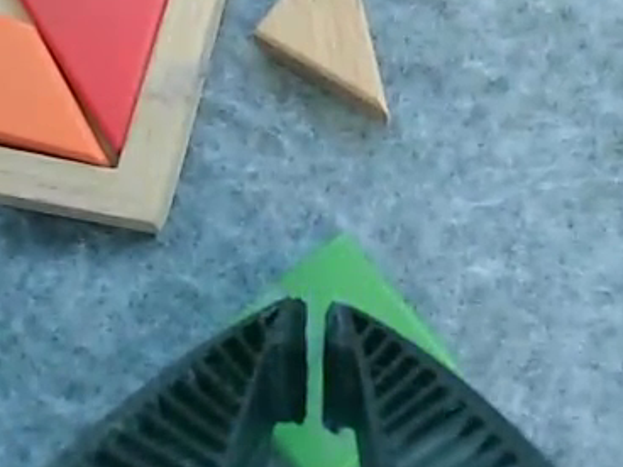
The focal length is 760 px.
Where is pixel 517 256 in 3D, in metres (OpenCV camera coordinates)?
(0.042, 0.005, 0.155)

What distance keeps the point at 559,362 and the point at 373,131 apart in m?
0.060

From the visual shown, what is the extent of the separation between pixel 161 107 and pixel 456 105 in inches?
2.44

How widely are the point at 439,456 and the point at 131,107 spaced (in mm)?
94

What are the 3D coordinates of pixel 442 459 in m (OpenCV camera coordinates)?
(0.015, 0.026, 0.091)

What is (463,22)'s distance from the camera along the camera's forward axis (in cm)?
16.7

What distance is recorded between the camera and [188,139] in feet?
0.520

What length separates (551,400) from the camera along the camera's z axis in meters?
0.148

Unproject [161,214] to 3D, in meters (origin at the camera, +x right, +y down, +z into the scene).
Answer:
(-0.029, -0.004, 0.150)

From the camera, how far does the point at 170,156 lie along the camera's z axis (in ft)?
0.494

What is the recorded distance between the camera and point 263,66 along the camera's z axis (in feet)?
0.539

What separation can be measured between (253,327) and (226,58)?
71mm

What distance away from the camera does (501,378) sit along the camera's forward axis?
14.9 centimetres

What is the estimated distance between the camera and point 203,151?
0.160 meters

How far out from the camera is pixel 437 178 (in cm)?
15.8

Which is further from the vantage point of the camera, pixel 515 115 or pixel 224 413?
pixel 515 115

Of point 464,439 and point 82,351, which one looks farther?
point 82,351

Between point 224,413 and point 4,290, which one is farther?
point 4,290

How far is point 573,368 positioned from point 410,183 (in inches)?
1.91

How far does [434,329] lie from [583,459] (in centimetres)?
3.7

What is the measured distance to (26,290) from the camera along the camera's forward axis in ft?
0.501
